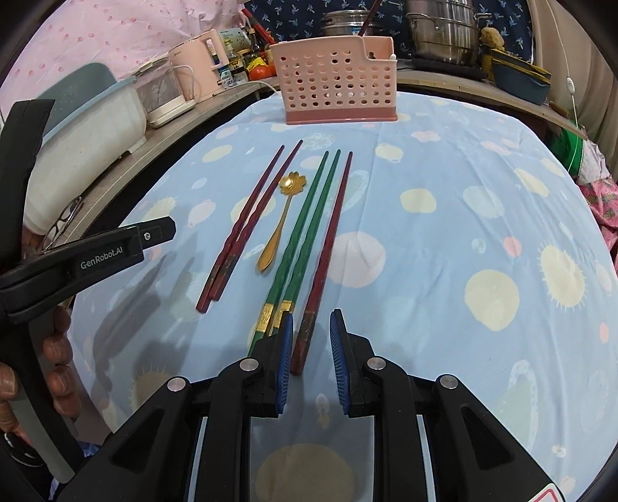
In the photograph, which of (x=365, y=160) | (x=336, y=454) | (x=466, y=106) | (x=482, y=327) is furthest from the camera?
(x=466, y=106)

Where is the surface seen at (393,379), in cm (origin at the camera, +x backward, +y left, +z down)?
(-6.8, -2.7, 3.9)

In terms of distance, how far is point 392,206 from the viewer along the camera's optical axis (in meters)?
0.195

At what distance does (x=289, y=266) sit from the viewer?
0.174 metres

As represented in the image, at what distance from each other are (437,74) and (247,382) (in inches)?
35.39

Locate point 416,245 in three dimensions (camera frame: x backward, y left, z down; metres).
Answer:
(-0.166, -0.079, -0.011)

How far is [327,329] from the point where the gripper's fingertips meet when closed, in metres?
0.016

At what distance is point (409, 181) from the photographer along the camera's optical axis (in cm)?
21.2

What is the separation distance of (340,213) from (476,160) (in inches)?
7.69

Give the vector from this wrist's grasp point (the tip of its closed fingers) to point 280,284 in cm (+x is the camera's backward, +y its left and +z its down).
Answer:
(-3.5, 2.2, -2.0)

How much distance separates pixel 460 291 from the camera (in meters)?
0.137

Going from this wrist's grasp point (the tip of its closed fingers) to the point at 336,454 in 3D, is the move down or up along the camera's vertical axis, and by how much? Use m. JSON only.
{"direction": "down", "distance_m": 0.066}

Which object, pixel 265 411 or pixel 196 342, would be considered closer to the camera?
pixel 265 411

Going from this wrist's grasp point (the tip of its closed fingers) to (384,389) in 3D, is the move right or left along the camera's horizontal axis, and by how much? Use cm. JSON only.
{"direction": "right", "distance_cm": 2.2}

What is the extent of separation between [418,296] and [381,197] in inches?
3.98

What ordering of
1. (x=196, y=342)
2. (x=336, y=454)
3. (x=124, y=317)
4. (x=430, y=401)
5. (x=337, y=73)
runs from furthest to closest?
(x=337, y=73)
(x=124, y=317)
(x=196, y=342)
(x=336, y=454)
(x=430, y=401)

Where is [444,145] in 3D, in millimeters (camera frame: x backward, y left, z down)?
(-247, -172, -146)

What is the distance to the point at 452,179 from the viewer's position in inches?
8.04

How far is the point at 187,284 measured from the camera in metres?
0.183

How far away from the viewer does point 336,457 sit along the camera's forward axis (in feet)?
0.305

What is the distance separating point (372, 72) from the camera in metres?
0.262

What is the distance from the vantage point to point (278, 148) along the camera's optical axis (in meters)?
0.298

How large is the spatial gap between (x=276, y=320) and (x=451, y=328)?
0.111 m

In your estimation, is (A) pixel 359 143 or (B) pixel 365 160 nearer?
(B) pixel 365 160

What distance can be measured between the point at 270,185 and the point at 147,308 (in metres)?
0.174

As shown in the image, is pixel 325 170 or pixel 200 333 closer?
pixel 200 333

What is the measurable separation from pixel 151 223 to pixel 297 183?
5.57 inches
